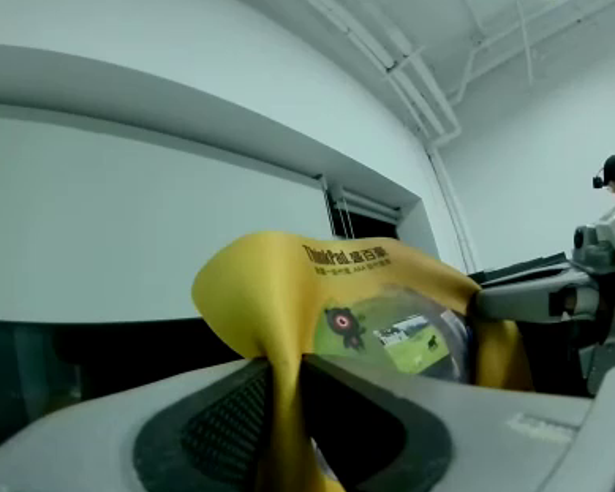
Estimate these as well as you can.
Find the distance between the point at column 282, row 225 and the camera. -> It's 79.9 centimeters away.
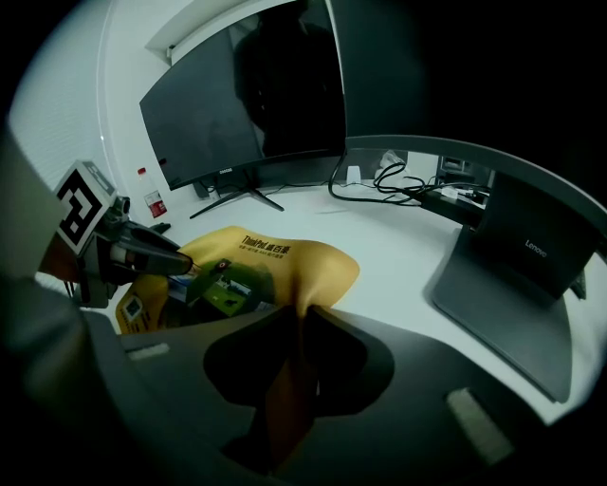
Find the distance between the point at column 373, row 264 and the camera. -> It's 15.1 centimeters away.
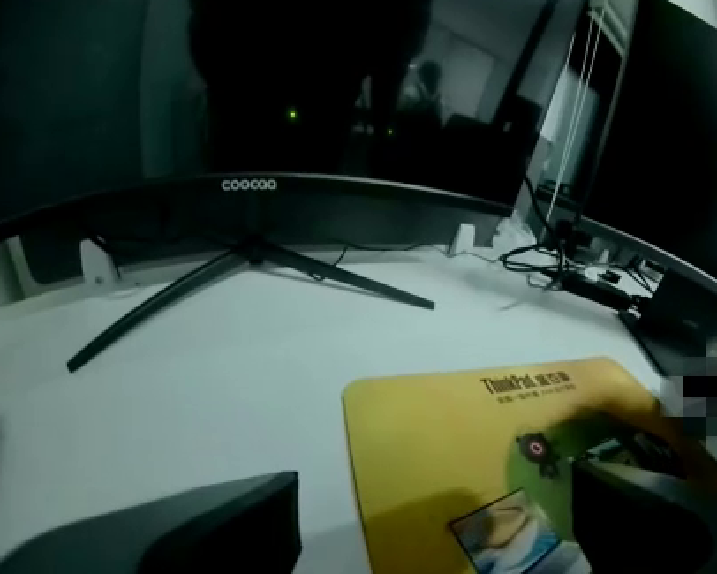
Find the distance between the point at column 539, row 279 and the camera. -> It's 40.4 centimeters away.
